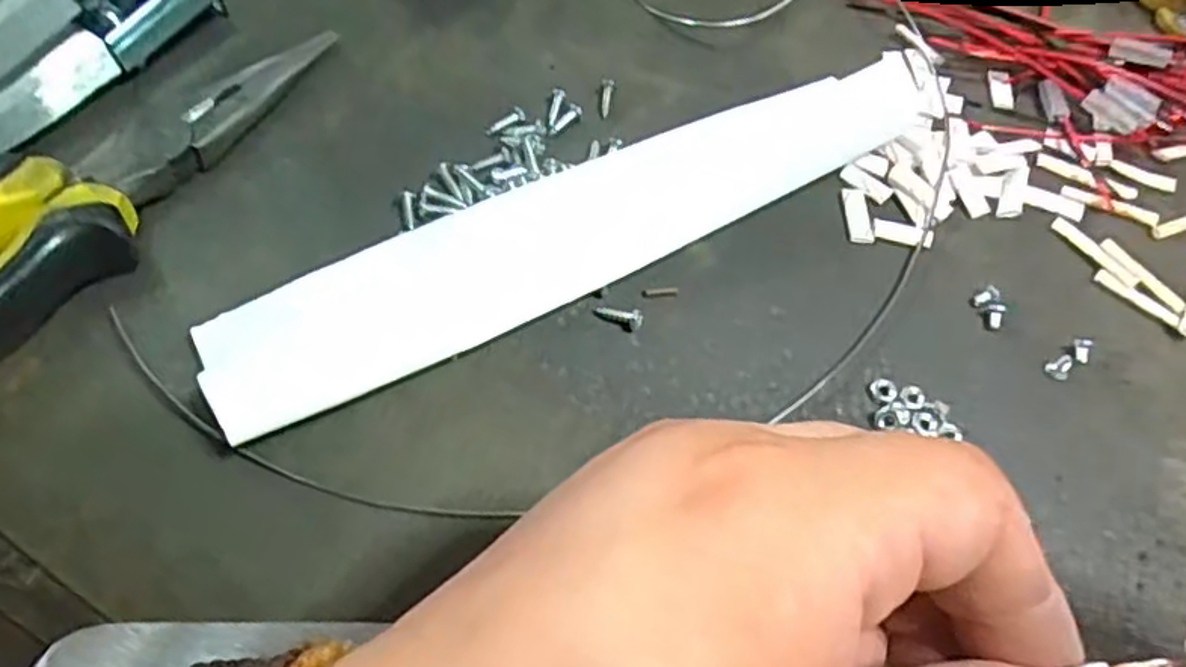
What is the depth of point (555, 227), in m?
0.250
